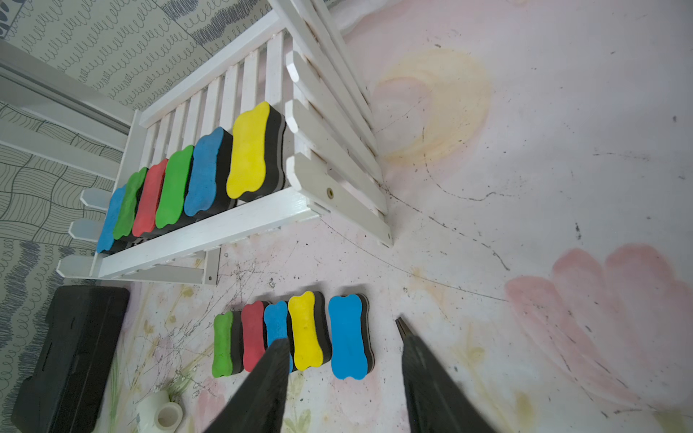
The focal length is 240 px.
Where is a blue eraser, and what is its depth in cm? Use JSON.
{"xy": [352, 354], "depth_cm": 23.2}
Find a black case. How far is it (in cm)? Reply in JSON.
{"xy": [61, 394], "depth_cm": 39.5}
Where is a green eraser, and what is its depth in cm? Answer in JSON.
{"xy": [227, 364], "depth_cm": 29.9}
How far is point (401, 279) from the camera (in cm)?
24.9
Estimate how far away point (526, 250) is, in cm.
20.7
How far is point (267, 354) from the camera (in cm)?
8.3
